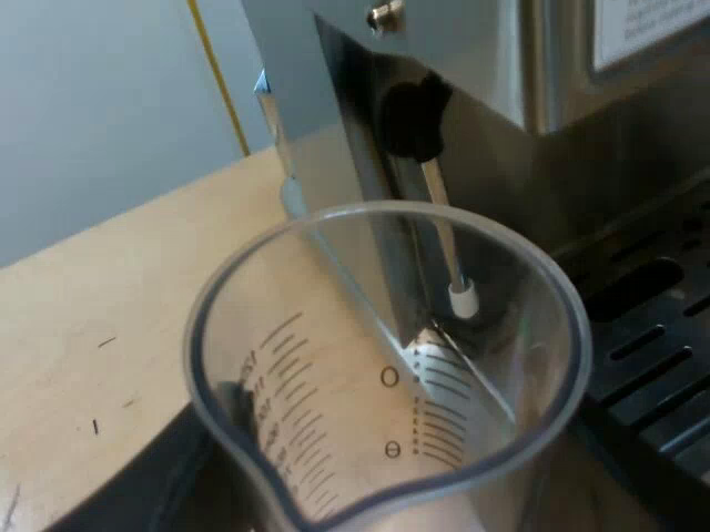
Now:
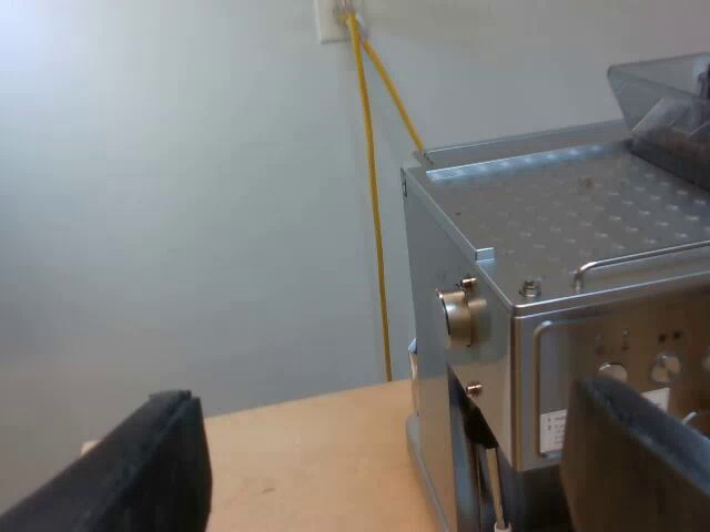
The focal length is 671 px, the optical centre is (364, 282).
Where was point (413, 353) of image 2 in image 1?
[264, 92]
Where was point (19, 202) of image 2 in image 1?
out of view
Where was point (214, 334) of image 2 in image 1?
[10, 172]
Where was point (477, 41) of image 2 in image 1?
out of view
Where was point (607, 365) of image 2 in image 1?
out of view
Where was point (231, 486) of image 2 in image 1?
[50, 351]
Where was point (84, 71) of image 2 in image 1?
out of view
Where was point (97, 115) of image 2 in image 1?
out of view
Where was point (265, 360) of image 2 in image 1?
[93, 191]
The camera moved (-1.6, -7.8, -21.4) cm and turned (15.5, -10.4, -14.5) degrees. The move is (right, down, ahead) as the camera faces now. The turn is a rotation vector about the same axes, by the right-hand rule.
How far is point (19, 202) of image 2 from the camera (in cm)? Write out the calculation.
Same point in image 1: out of view, so can't triangulate
Depth by eye ≈ 106.8 cm
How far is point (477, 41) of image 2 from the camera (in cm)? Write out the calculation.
Same point in image 1: out of view, so can't triangulate
Depth by eye ≈ 113.2 cm
